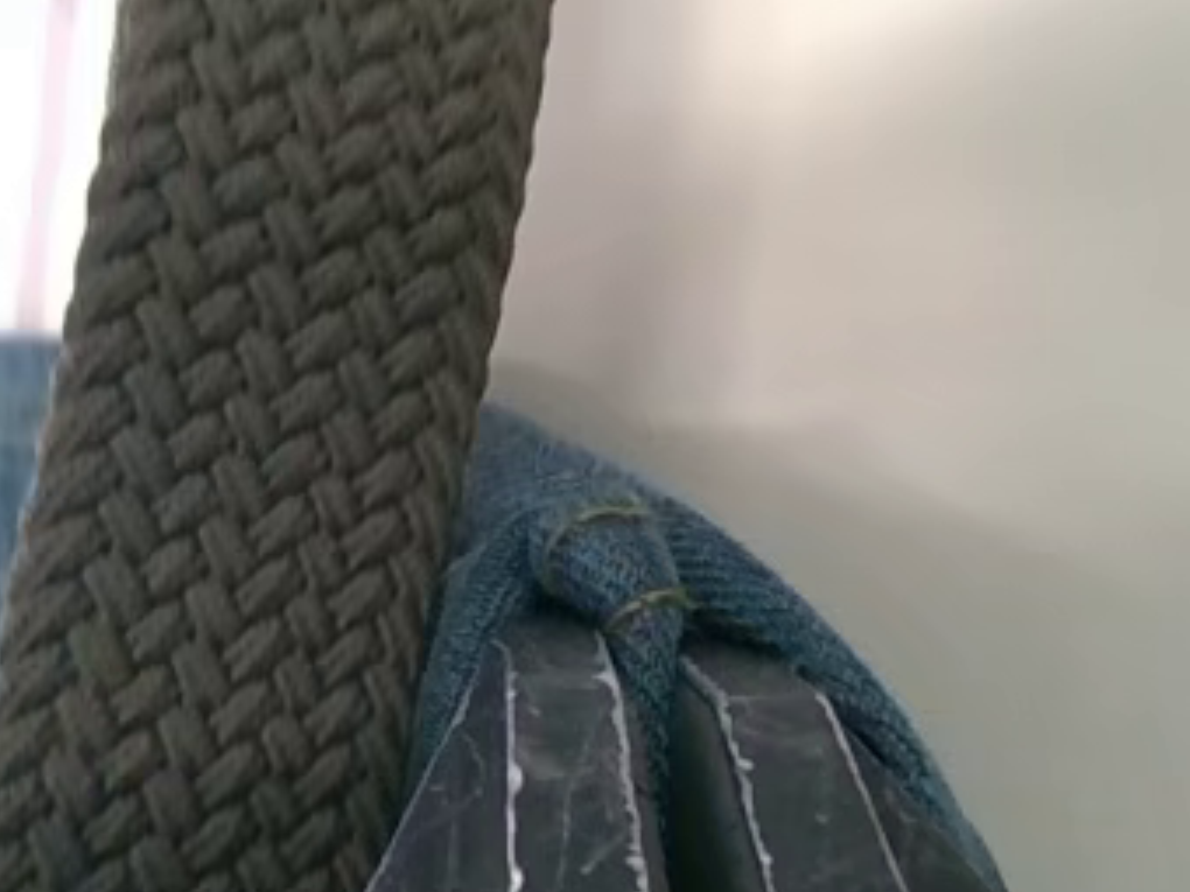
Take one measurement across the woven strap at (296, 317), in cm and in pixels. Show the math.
Physical size ≈ 2.9 cm
Opposite edges: (78, 279), (488, 352)
Apparent size = √((488 - 78)² + (352 - 279)²) = 416 px
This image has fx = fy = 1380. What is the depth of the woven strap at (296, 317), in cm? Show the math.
Depth = focal length × physical size / apparent size = 1380 × 2.9 / 416 = 9.6 cm
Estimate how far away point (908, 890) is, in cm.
6.5
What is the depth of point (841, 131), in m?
0.117
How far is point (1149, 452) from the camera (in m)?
0.092
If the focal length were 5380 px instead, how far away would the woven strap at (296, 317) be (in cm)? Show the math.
Depth = focal length × physical size / apparent size = 5380 × 2.9 / 416 = 37.5 cm
